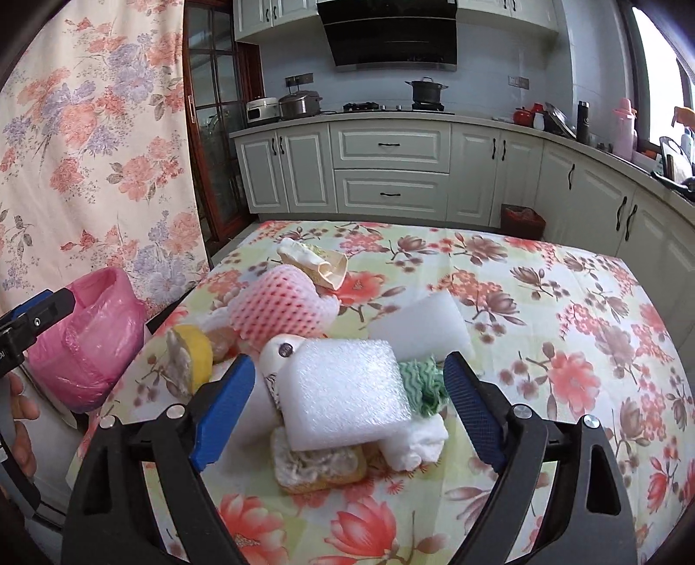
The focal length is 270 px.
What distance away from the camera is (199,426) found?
0.213 ft

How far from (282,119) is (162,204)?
143.8cm

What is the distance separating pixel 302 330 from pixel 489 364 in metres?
0.186

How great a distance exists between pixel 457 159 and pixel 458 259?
1.309 m

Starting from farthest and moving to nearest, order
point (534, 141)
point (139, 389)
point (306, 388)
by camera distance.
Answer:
point (534, 141)
point (139, 389)
point (306, 388)

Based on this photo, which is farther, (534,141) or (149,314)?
(534,141)

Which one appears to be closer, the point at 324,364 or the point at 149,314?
the point at 324,364

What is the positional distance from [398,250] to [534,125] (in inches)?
61.59

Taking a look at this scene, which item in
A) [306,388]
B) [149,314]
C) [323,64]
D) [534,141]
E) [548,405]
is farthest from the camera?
[323,64]

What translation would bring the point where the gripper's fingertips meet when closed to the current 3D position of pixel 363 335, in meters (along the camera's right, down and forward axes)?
(0.014, 0.015, 0.154)

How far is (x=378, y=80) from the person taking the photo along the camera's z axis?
62.31 inches

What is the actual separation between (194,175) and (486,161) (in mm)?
1980

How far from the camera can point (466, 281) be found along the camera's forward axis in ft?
1.113

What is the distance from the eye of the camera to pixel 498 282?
0.331 metres

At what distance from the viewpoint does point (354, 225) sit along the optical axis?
1.627ft

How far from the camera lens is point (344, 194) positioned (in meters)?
1.728

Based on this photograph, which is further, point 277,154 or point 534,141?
point 277,154

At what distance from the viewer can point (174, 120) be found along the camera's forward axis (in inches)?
19.76

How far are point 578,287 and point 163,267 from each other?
905 mm

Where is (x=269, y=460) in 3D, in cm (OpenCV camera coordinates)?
(-6.6, 14.3, 18.1)

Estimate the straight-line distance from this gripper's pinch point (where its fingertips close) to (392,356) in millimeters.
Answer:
51

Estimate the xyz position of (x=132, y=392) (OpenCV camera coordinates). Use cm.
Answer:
(-26.5, 12.8, 22.8)

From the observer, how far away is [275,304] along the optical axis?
0.225 m

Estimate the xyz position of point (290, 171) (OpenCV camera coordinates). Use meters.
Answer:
(-0.408, -0.811, 1.721)

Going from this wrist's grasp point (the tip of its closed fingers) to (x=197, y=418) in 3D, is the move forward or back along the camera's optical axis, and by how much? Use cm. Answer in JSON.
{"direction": "back", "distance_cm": 6.1}

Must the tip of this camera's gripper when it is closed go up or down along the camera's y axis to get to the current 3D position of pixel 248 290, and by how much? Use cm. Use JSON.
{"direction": "up", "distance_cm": 3.4}

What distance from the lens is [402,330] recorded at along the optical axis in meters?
0.233
